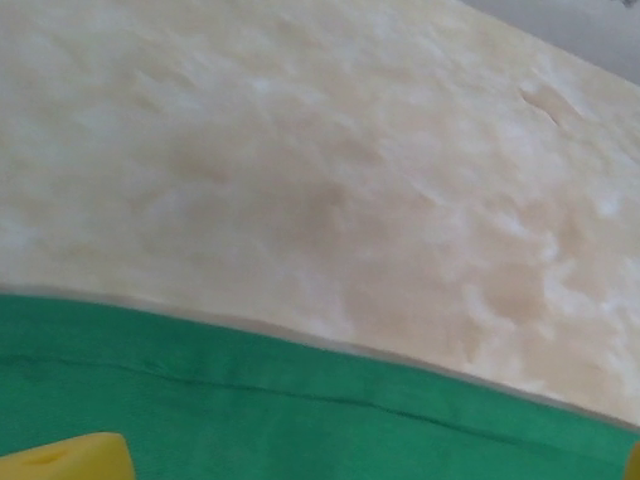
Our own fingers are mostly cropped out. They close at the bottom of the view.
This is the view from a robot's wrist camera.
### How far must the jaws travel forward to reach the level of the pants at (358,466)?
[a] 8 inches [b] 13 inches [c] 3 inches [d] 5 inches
c

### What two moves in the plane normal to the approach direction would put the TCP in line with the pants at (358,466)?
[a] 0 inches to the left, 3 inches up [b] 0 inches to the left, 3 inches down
b

